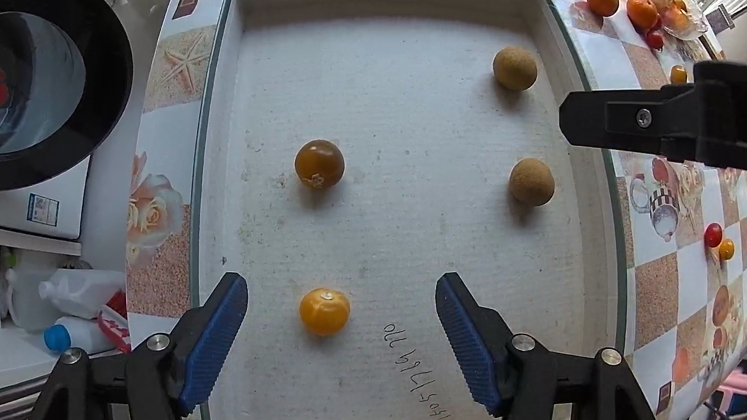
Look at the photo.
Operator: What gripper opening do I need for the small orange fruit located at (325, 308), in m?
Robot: roughly 0.022 metres
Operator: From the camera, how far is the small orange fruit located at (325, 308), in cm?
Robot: The small orange fruit located at (325, 308) sits about 13.4 centimetres away.
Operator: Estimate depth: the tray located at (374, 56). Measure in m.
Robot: It's about 0.179 metres away.
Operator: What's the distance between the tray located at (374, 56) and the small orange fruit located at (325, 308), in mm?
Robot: About 140 millimetres.
